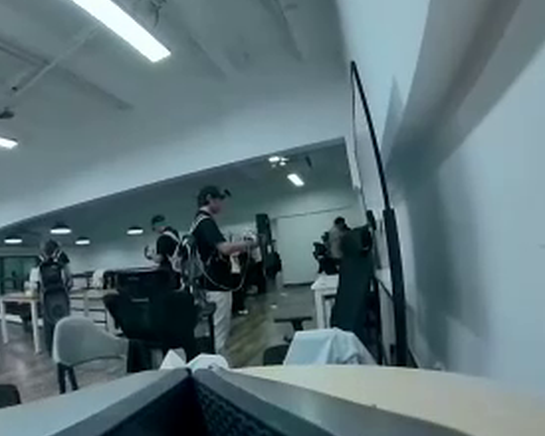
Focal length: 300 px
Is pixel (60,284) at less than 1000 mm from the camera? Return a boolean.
False
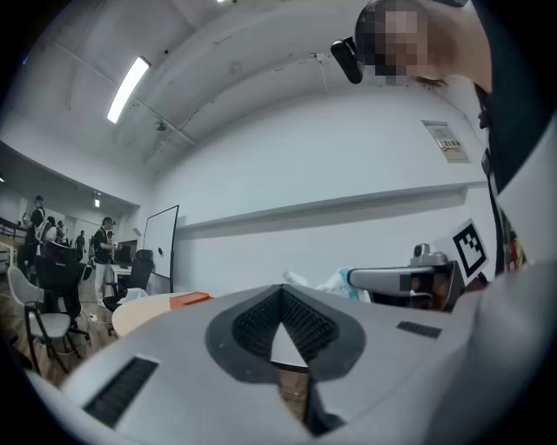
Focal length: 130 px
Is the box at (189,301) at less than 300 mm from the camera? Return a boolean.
False
